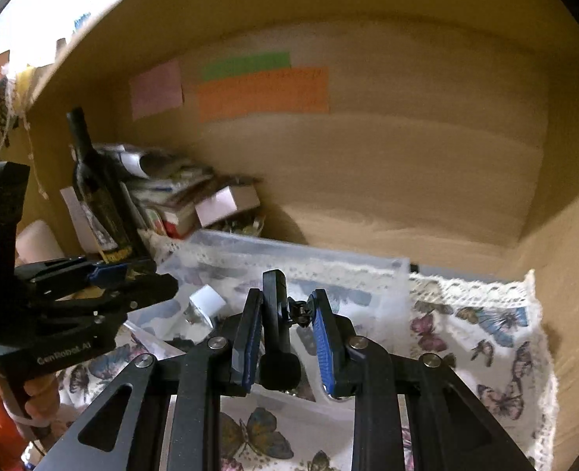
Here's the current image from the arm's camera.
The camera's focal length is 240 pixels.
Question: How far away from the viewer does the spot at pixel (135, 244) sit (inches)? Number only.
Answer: 12.9

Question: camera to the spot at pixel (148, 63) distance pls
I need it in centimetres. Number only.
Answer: 29.6

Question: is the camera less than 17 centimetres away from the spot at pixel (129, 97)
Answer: no

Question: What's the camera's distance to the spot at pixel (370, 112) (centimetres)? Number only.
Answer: 25.9

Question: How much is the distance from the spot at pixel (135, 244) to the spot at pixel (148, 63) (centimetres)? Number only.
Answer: 32.5

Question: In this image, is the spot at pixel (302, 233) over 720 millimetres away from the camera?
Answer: no

